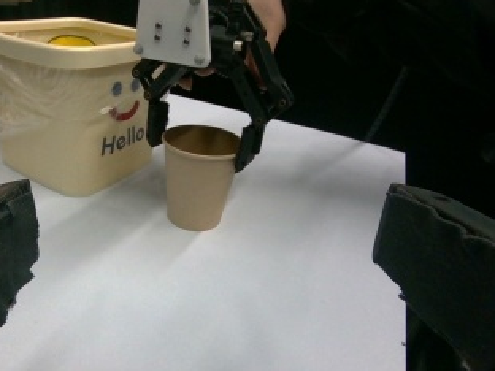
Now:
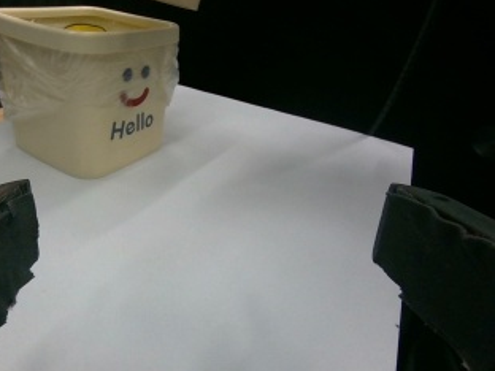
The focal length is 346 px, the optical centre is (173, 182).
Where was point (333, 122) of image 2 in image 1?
[325, 128]
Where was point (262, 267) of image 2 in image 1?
[263, 286]
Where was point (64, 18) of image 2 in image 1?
[49, 30]
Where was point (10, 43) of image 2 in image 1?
out of view
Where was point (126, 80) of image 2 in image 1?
[115, 94]
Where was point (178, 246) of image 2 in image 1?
[175, 267]
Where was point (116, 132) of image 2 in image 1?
[107, 147]
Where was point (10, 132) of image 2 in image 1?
out of view
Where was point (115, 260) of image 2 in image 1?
[109, 285]
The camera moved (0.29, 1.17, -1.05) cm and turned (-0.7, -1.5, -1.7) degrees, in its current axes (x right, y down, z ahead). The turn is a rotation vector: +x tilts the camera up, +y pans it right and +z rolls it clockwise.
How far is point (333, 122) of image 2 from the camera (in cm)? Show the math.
Match in image 1: (325, 128)
Lens distortion: small
With the camera's turn undone = (325, 128) rotated by (0.7, 1.5, 1.7) degrees = (338, 128)
Disparity in y = 128 - 122 = 6 px, too small to triangulate
Depth by eye ≈ 62.7 cm
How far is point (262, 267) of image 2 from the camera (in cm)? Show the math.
Match in image 1: (263, 286)
Lens distortion: small
With the camera's turn undone = (263, 286) rotated by (0.7, 1.5, 1.7) degrees = (269, 285)
Disparity in y = 285 - 267 = 18 px
Pixels from centre = 285 - 182 = 103 px
Depth = (focal length · move down - pixels from centre · move ahead) / disparity = (346 · 1.17 - 103 · (-1.05)) / 18 = (404.82 - (-108.15)) / 18 = 512.97 / 18 = 28.5 cm
